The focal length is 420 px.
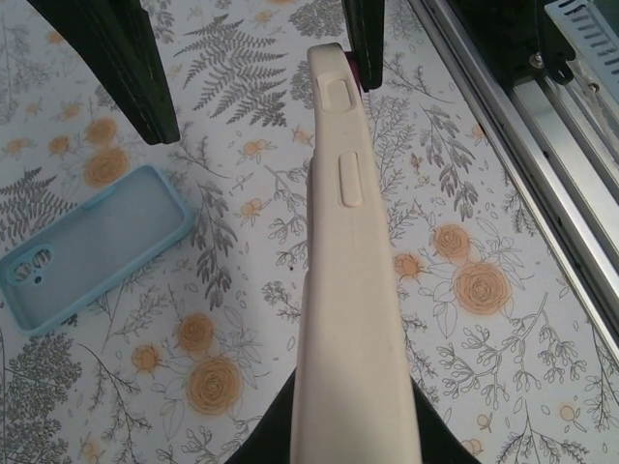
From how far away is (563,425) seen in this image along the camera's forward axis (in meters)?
0.257

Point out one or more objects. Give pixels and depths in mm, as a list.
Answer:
- metal rail [549,174]: 317 mm
- empty light-blue case [90,246]: 353 mm

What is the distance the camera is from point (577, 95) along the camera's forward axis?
1.097 ft

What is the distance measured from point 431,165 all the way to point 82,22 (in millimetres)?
273

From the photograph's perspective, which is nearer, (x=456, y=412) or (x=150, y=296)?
(x=456, y=412)

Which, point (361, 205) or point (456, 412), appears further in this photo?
point (456, 412)

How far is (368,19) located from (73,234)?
323 millimetres

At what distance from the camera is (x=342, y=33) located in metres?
0.401

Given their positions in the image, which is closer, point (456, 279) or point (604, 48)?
point (456, 279)

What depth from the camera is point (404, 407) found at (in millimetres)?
53

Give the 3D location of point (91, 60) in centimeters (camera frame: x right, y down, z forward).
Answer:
(-6.2, -4.9, 12.4)

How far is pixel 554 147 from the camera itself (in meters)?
0.323

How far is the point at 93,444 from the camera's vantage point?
0.298 meters

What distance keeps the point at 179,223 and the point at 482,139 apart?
25.9 cm

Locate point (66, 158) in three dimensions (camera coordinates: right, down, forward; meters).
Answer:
(-0.218, -0.067, 0.393)

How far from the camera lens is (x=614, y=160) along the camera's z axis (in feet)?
1.025

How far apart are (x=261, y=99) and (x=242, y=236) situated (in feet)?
0.439

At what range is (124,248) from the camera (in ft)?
1.145
